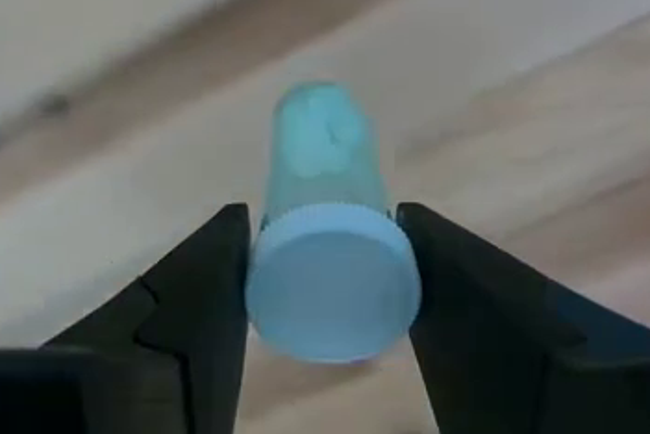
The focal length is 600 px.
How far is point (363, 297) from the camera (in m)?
0.087
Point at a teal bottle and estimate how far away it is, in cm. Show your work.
Position in the image: (326, 243)
Opposite edges: (263, 214), (406, 235)
Apparent size = √((406 − 263)² + (235 − 214)²) = 145 px
Real size ≈ 2.2 cm
Depth = focal length × real size ÷ apparent size = 600 × 2.2 ÷ 145 = 9.1 cm
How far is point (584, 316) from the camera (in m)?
0.064
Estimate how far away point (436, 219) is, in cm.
9.8
